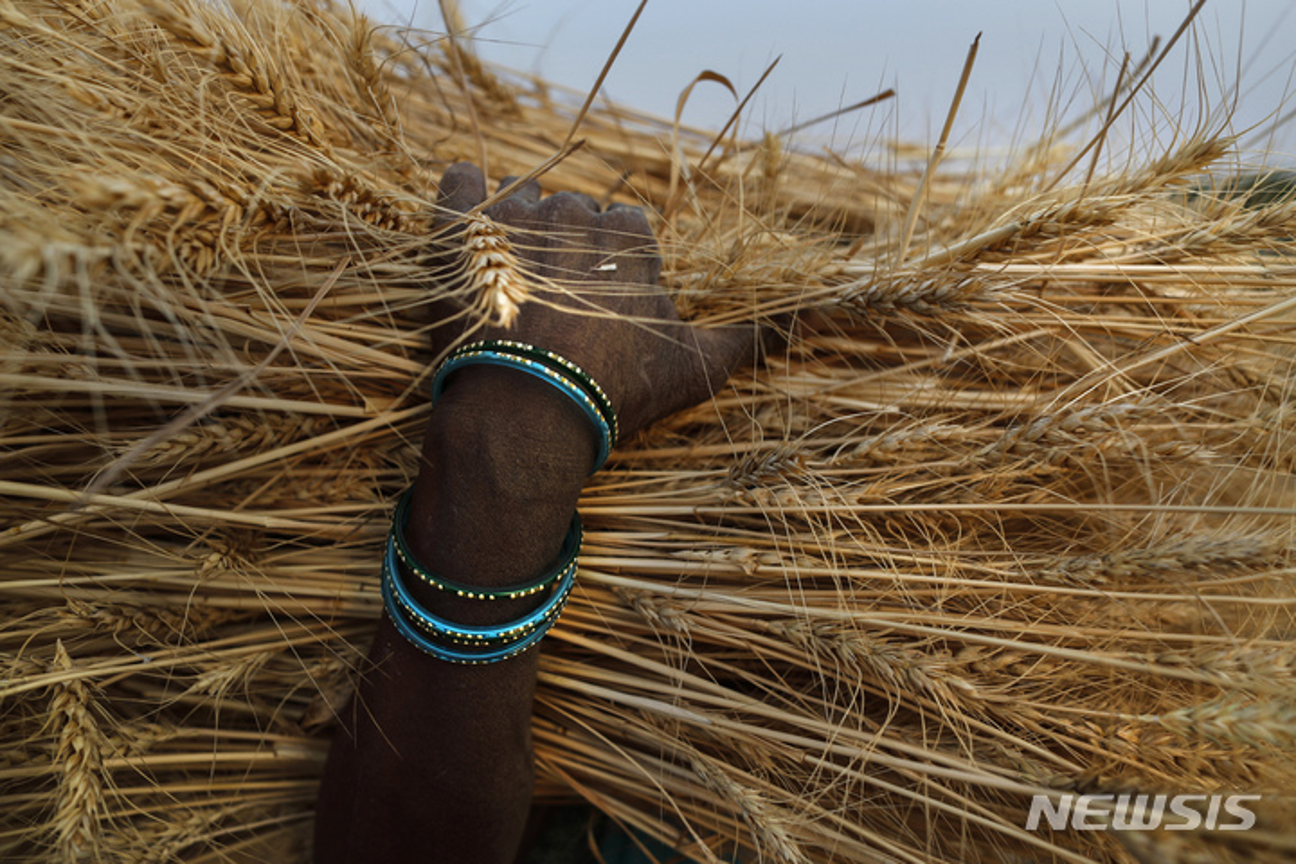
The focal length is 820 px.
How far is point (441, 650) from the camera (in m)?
0.294
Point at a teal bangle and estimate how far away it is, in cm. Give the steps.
Position in the image: (461, 634)
Opposite edges: (387, 614), (548, 629)
Size in pixels = √((548 - 387)² + (629 - 614)²) = 162 px
Physical size ≈ 5.7 cm
Distance from the camera = focal length · physical size / size in pixels = 820 · 5.7 / 162 = 28.9 cm
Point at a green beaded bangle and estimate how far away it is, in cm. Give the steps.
Position in the image: (474, 589)
Opposite edges: (395, 549), (566, 571)
Size in pixels = √((566 - 395)² + (571 - 549)²) = 172 px
Physical size ≈ 6.5 cm
Distance from the camera = focal length · physical size / size in pixels = 820 · 6.5 / 172 = 31.0 cm
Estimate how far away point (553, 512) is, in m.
0.301
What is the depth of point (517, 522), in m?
0.295
